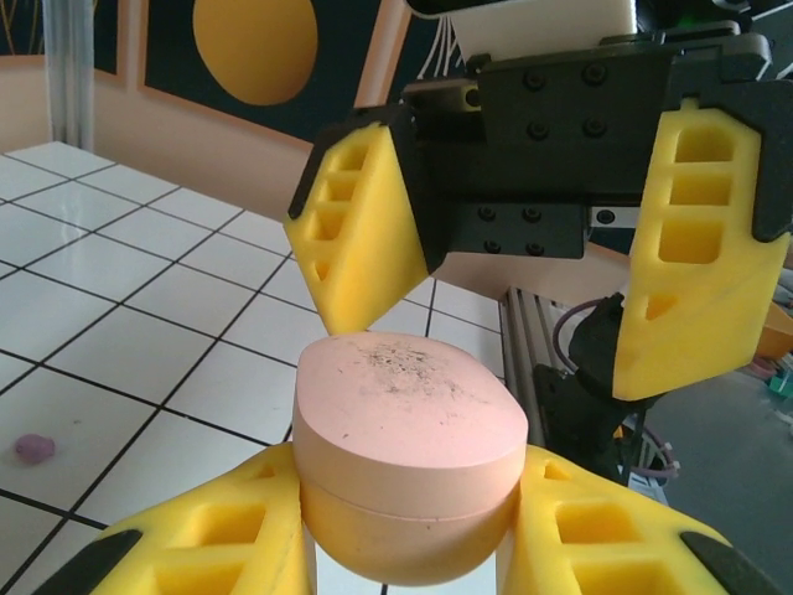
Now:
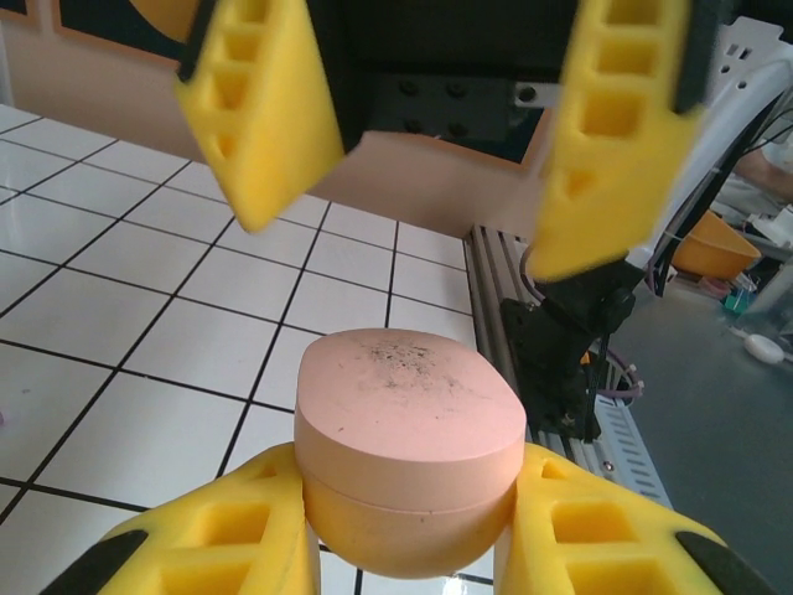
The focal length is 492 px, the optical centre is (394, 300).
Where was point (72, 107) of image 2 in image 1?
[143, 155]
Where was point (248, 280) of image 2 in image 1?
[288, 329]
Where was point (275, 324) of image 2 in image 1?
hidden
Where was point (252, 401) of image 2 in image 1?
hidden
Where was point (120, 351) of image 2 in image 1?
[165, 390]
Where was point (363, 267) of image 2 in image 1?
[399, 322]
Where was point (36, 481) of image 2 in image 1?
[77, 512]
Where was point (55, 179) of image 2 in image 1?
[121, 221]
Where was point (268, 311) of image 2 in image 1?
hidden
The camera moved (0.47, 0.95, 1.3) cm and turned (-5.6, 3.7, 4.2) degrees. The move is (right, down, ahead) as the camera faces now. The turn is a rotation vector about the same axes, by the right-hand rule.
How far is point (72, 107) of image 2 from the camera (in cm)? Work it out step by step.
Match in image 1: (143, 155)
Lens distortion: small
With the camera's turn undone = (143, 155) rotated by (5.6, -3.7, -4.2) degrees = (79, 116)
Parallax in y = 116 - 107 = 9 px, too small to triangulate
Estimated depth ~ 70.3 cm
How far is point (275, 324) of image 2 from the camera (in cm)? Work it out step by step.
Match in image 1: hidden, so can't triangulate
Estimated depth ~ 45.5 cm
